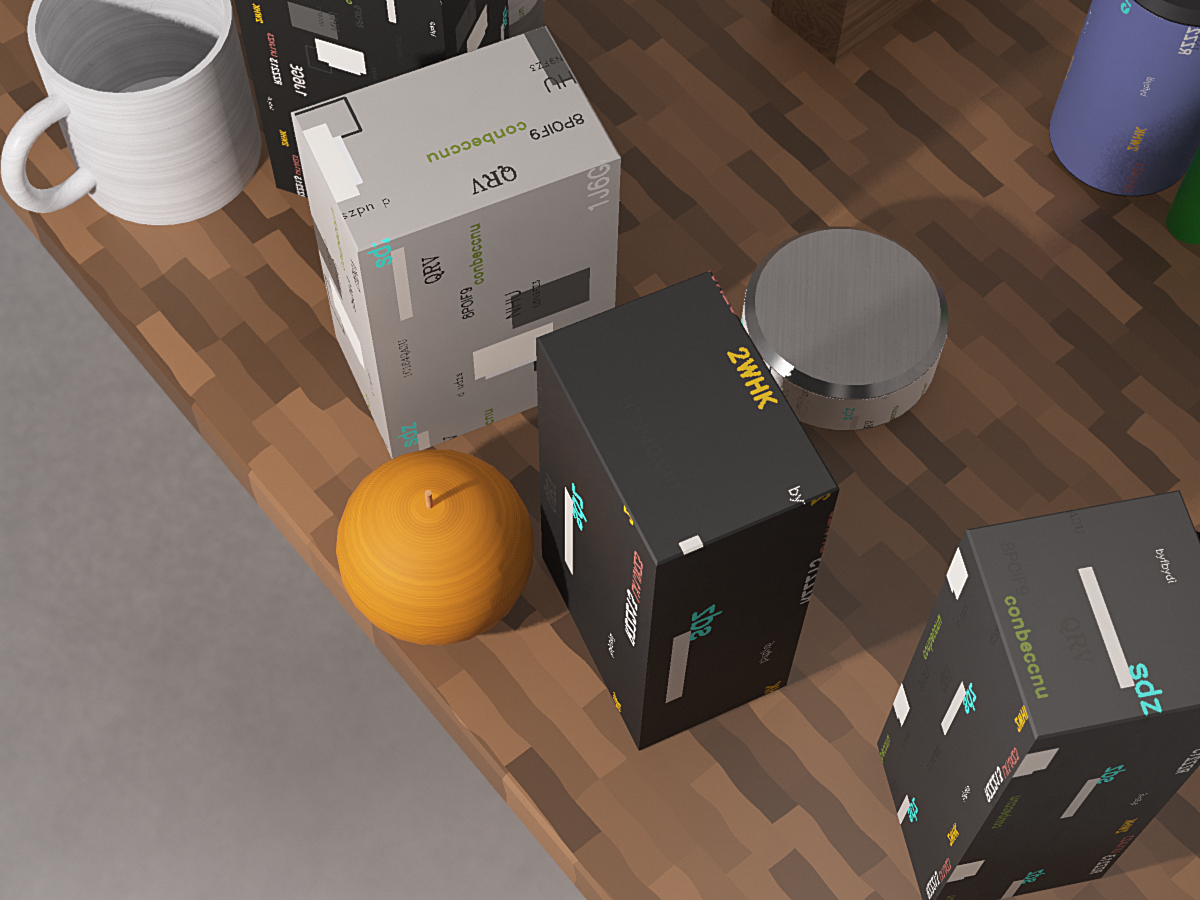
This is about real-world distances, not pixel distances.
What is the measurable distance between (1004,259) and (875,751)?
0.240 meters

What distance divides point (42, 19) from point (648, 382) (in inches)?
13.63

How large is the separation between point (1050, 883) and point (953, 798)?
9.0cm

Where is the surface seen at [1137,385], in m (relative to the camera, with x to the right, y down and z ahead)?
(0.229, -0.028, 0.814)

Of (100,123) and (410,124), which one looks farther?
(100,123)

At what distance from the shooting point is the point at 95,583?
162.7 cm

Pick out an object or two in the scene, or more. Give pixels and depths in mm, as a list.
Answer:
- can (847, 325): 785 mm

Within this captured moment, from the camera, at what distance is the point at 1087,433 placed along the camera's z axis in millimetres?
802

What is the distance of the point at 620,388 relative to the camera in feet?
2.013

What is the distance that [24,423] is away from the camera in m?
1.701

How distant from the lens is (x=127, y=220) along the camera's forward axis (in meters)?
0.847

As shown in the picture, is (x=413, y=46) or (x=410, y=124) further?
(x=413, y=46)

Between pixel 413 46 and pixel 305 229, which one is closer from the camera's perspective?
pixel 413 46

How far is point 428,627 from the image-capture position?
0.710 metres

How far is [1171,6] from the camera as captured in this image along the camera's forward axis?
2.481 ft

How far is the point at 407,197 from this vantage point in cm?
66.7

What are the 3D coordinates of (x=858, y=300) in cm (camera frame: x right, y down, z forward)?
(10.7, -6.2, 79.1)

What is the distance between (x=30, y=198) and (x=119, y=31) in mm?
95
